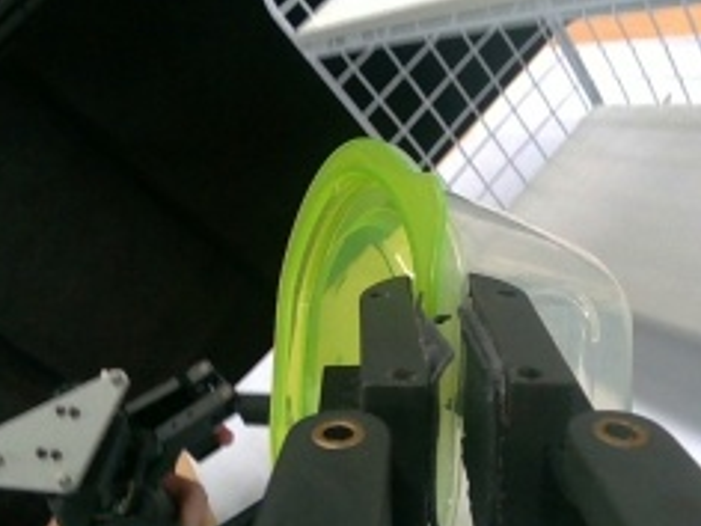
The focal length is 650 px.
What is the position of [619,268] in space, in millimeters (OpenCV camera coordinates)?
(149, 3, 351)

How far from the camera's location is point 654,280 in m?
0.330

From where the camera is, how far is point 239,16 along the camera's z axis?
4.002ft

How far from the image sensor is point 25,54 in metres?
1.093

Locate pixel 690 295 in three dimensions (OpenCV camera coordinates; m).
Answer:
(0.168, 0.016, 0.308)

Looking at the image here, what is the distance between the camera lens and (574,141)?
1.520ft

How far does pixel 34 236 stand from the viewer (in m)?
1.154

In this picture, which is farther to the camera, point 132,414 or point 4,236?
point 4,236

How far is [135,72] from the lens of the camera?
3.839ft

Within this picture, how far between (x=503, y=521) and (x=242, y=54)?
4.124 feet

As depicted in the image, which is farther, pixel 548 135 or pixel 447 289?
pixel 548 135

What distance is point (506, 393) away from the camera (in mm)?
75

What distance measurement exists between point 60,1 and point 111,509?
987 millimetres

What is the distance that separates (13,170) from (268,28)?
520mm

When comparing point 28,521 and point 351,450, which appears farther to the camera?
point 28,521

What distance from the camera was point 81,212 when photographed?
118.7 cm

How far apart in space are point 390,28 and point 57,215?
103.6cm

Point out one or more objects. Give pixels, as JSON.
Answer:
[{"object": "bowl", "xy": [340, 257]}]
